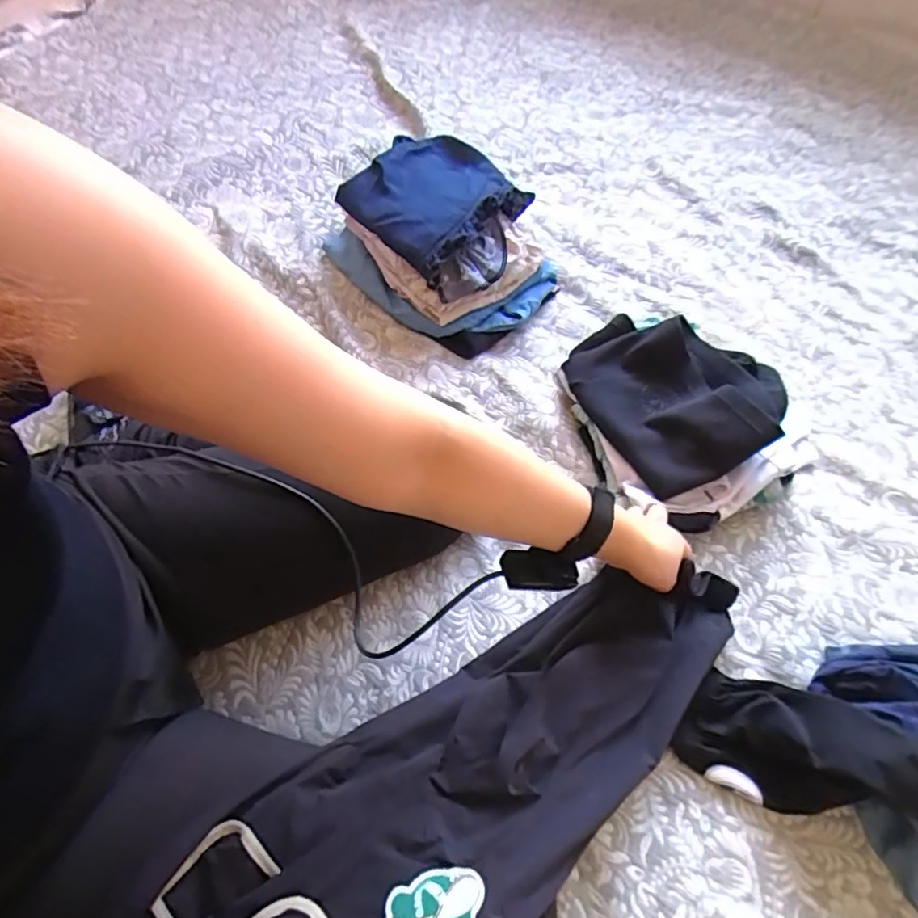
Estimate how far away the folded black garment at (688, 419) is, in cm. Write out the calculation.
Edges: (618, 314), (733, 469)
Actual size ≈ 22.8 cm
Size in pixels = sqrt((733 - 618)^2 + (469 - 314)^2) = 193 px
Focal length ≈ 560 px
Distance = focal length * actual size / size in pixels = 560 * 22.8 / 193 = 66.2 cm
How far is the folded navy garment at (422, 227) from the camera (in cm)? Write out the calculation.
Edges: (376, 156), (503, 271)
Actual size ≈ 22.1 cm
Size in pixels = sqrt((503 - 376)^2 + (271 - 156)^2) = 171 px
Distance = focal length * actual size / size in pixels = 560 * 22.1 / 171 = 72.4 cm
